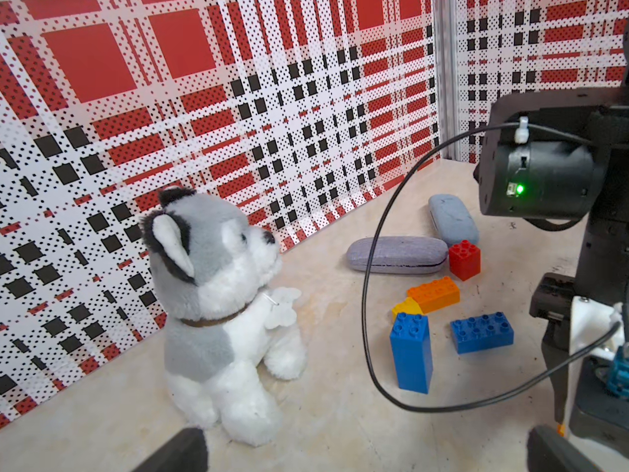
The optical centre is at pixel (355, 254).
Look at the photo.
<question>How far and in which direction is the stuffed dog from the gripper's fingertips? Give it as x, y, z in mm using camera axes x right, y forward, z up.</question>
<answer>(-126, 188, 46)</answer>
